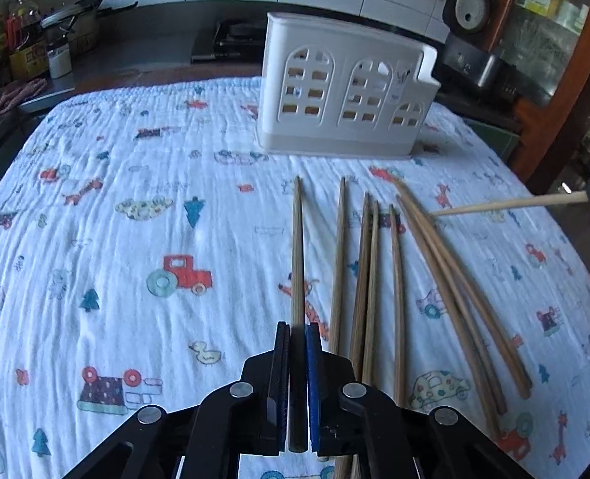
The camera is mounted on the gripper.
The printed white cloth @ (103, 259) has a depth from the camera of 7 inches.
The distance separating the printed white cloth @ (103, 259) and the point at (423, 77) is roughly 15 inches.
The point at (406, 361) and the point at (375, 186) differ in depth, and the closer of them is the point at (406, 361).
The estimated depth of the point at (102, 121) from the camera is 13 inches.
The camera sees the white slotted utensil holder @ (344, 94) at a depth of 10 inches.
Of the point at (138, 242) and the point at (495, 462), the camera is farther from the point at (138, 242).
